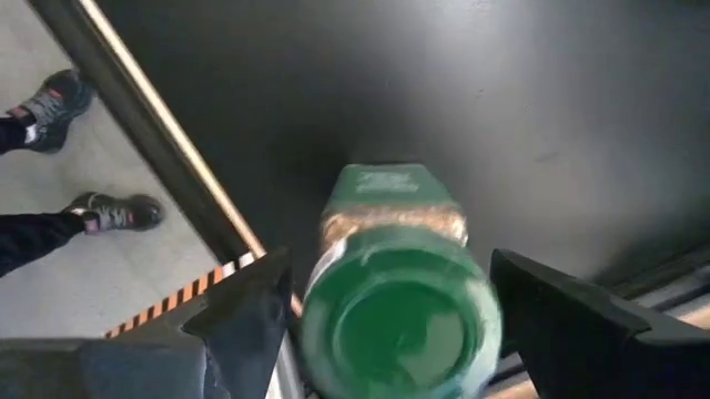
The segment joining the surface at 677,22 and the green-lidded jar seen at 399,321 has a length of 18.4 centimetres.
A string stretched from the surface at 247,133 to the surface at 294,104 would measure 2.7 centimetres.
The range from the camera to the green-lidded jar seen at 399,321 is 8.0 centimetres.
